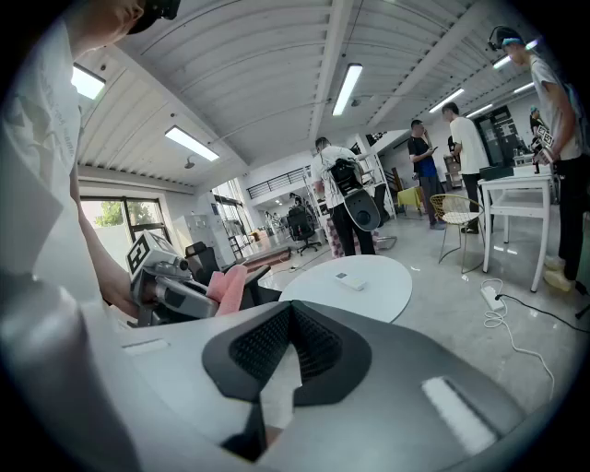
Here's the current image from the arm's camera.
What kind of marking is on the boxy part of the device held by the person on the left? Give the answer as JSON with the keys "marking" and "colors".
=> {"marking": "square blocky marker pattern", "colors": ["black", "white"]}
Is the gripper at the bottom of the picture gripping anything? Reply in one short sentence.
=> No, its jaws don't appear to be holding anything.
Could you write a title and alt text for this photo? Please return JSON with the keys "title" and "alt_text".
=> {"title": "A Busy Workshop in Fisheye View", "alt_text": "Fisheye view of a bright indoor space with several people standing around, white tables, and strip lights on a ribbed ceiling."}
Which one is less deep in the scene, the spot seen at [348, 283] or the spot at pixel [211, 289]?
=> The spot at pixel [211, 289] is the nearer one.
